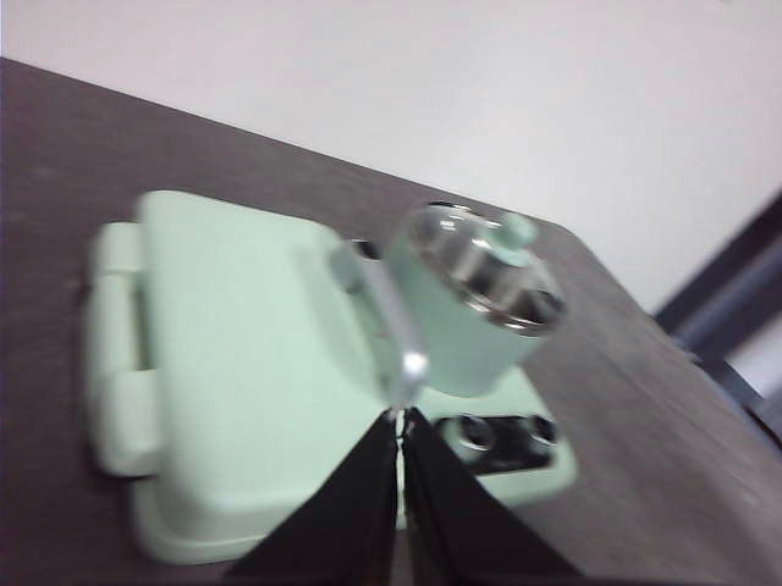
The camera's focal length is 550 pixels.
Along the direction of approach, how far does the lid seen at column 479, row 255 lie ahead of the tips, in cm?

roughly 32 cm

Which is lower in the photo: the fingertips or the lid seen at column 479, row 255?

the fingertips

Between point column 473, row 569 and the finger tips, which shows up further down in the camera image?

point column 473, row 569

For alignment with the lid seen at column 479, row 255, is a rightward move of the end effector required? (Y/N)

Y

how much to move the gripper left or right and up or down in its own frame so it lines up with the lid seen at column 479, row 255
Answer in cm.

6 cm to the right and 6 cm down

